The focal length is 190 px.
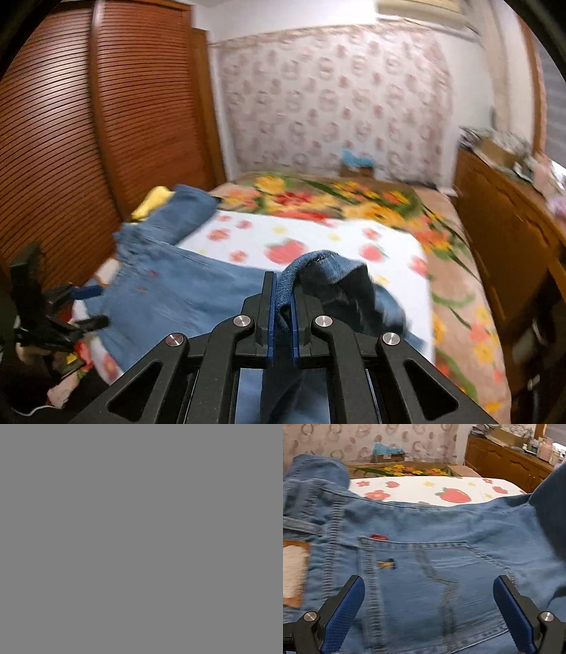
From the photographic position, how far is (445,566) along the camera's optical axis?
0.214 m

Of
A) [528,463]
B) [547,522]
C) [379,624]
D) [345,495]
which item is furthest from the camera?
[528,463]

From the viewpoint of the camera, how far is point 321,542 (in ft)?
0.613

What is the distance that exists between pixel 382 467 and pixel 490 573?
127.6 cm

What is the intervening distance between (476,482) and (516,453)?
1.322 metres

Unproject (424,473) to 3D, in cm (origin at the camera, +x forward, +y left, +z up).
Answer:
(126.2, 0.3, 45.7)

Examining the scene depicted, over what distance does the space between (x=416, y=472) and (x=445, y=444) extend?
1039mm

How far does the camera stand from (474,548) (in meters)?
0.250

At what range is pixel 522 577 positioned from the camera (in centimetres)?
19.9

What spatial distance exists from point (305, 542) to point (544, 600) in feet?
0.890

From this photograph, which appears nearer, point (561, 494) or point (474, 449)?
point (561, 494)

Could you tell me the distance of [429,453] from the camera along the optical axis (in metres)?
2.026

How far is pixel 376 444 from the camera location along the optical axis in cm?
178.5

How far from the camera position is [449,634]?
0.510ft

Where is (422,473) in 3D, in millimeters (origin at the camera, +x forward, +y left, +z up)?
(1271, 14, 465)

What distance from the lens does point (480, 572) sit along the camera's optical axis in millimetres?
212

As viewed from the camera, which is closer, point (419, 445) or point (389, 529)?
point (389, 529)

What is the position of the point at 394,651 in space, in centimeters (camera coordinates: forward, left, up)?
(13.4, 2.5, -9.4)

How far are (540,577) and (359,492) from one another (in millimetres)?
379

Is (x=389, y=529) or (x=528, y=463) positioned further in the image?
(x=528, y=463)

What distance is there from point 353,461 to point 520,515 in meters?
1.948

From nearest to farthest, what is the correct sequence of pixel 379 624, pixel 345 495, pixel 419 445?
pixel 379 624
pixel 345 495
pixel 419 445

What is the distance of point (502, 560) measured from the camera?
23.7 cm
